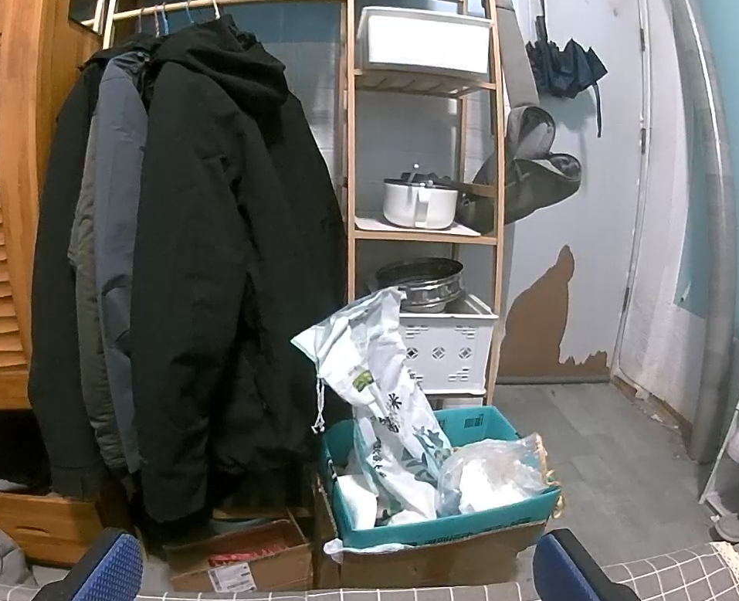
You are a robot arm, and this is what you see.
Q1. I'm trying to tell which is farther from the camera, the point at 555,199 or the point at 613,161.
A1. That would be the point at 613,161.

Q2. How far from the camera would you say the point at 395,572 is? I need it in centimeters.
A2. The depth is 61.8cm.

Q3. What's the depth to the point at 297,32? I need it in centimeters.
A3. The camera is 101.8cm from the point at 297,32.

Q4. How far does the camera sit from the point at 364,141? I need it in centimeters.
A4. 110.7cm.

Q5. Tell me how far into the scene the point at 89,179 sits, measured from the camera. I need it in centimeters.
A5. The depth is 58.2cm.

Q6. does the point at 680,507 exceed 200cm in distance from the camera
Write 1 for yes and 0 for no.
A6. 0

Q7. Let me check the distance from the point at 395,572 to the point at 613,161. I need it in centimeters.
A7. The distance is about 173.7cm.

